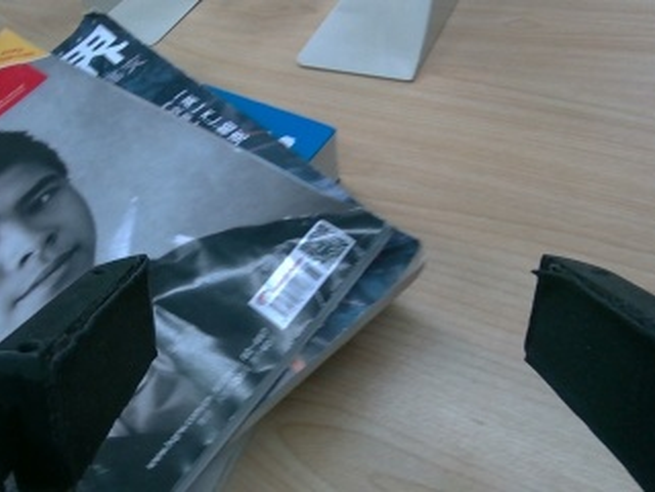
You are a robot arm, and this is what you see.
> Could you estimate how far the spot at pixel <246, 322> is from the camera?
14.2cm
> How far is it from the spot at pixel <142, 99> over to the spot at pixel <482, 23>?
22.1cm
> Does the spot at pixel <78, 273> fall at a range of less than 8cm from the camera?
nope
